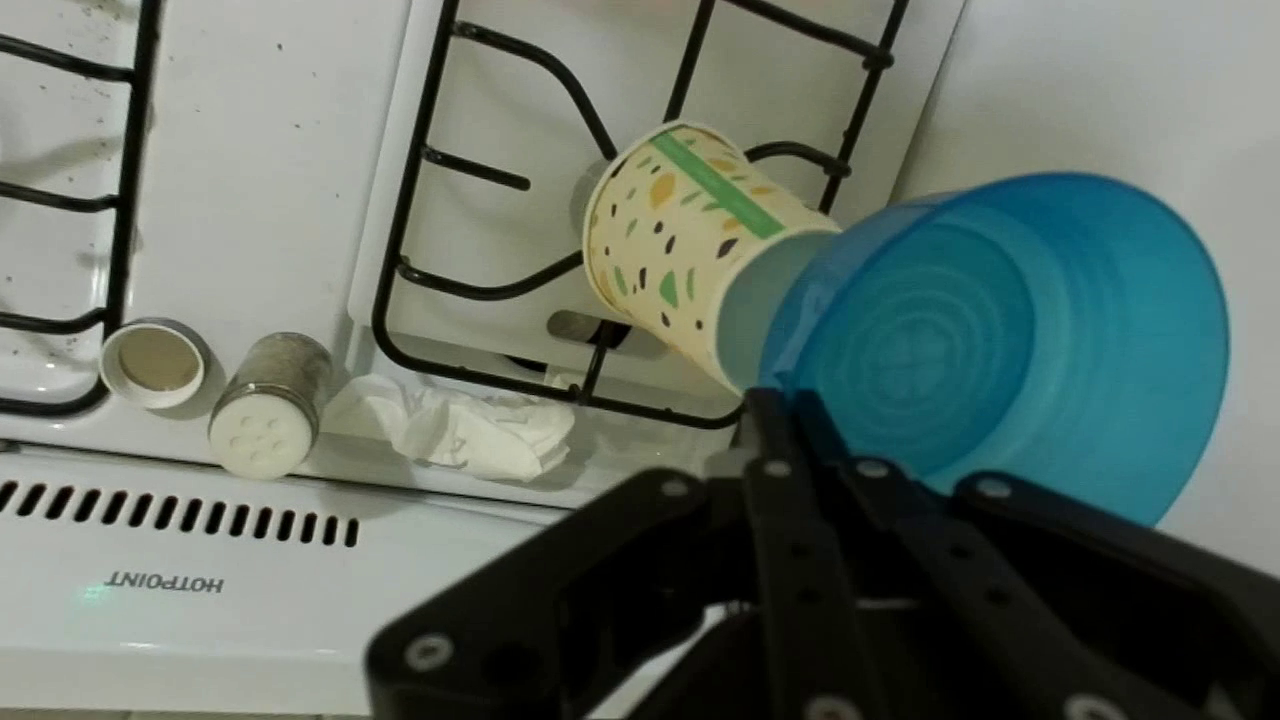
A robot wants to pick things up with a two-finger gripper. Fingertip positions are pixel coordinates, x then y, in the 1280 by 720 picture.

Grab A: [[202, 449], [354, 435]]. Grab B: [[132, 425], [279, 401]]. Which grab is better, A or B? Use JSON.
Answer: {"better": "A", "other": "finger_hits_object"}

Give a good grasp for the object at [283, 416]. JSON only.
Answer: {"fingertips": [[200, 381], [342, 433]]}

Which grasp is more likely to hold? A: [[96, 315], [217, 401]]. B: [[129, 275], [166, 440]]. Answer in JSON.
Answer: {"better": "B", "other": "blocked"}

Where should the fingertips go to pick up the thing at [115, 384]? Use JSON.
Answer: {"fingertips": [[144, 436], [182, 284]]}

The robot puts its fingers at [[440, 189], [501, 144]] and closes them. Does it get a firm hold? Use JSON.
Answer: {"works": true}

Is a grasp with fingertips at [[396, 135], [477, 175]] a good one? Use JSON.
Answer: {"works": false, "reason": "finger_hits_object"}

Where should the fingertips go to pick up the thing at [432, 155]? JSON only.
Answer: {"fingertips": [[465, 192], [480, 138]]}

